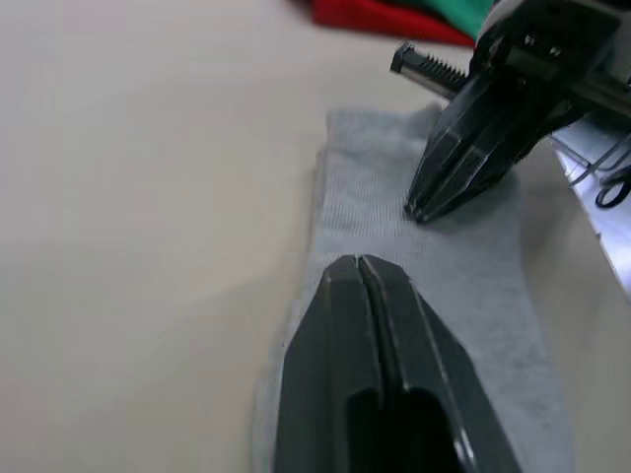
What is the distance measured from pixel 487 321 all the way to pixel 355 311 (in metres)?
0.077

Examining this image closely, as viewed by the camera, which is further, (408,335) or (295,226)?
(295,226)

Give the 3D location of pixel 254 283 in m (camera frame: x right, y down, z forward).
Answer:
(-0.019, 0.014, 0.122)

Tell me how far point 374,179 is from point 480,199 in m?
0.045

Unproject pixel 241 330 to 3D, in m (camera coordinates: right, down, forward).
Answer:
(-0.021, 0.026, 0.111)

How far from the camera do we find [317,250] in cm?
13.2

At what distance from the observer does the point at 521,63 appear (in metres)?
0.148

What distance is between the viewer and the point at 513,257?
0.475ft

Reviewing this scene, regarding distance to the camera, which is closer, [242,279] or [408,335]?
[408,335]

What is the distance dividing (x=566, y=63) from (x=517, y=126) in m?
0.027

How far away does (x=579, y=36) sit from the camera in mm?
137

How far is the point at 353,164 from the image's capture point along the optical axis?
154mm

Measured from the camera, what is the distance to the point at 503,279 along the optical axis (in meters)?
0.138

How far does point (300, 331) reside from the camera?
0.238 ft

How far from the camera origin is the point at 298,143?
6.91 inches

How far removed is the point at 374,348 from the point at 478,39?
0.484ft

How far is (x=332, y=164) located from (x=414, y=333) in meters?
0.102

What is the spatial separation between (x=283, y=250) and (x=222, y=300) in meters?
0.028

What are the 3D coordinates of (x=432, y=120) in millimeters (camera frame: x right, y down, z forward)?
(54, -54, 178)

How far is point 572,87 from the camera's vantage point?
0.472 feet
